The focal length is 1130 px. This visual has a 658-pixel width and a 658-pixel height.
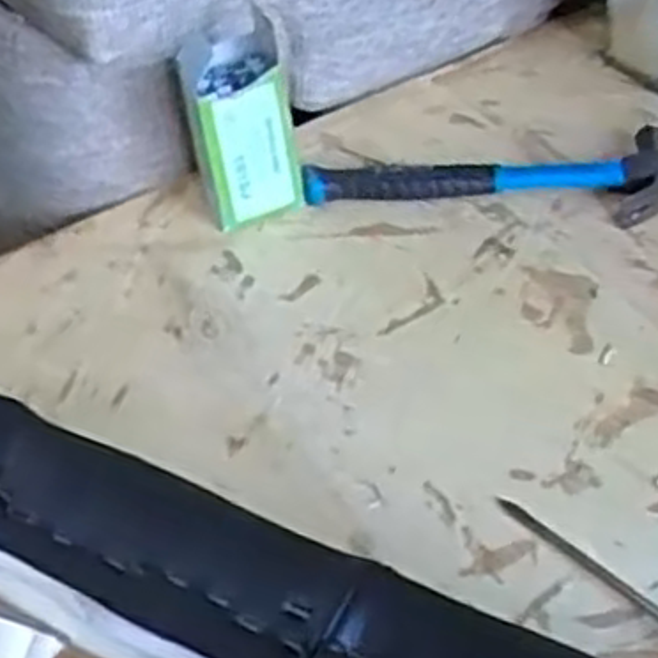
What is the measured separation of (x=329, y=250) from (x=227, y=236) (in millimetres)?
72

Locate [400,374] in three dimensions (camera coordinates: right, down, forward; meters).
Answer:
(0.043, 0.026, 0.681)

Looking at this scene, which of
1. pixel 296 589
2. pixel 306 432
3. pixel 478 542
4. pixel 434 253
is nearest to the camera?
pixel 296 589

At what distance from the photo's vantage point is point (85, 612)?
460 mm

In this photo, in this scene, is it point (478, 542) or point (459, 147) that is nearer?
point (478, 542)

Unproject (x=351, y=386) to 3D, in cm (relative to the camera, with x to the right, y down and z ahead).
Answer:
(1.4, 3.3, 67.8)

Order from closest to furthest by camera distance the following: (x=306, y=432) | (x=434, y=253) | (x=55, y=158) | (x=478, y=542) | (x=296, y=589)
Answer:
(x=296, y=589) < (x=478, y=542) < (x=306, y=432) < (x=434, y=253) < (x=55, y=158)

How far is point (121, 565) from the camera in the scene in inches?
19.08

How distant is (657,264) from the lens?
0.72 metres

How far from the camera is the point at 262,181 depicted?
0.78 meters

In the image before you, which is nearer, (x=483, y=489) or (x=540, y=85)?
(x=483, y=489)

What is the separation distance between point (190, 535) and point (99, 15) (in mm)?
376

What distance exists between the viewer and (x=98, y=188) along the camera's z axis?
33.37 inches

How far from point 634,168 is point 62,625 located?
48.6cm

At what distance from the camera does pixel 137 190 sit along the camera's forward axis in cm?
84.4

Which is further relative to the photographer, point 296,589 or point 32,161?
point 32,161

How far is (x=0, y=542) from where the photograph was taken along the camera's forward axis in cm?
48.3

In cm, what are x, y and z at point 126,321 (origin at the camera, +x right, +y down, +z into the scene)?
(-12.8, -0.6, 74.0)

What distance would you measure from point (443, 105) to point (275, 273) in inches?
8.76

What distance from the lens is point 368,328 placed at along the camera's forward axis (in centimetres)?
70.4

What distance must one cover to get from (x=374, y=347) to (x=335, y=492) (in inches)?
4.26

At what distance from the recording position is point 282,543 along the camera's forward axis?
495 mm

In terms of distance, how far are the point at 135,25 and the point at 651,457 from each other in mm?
429
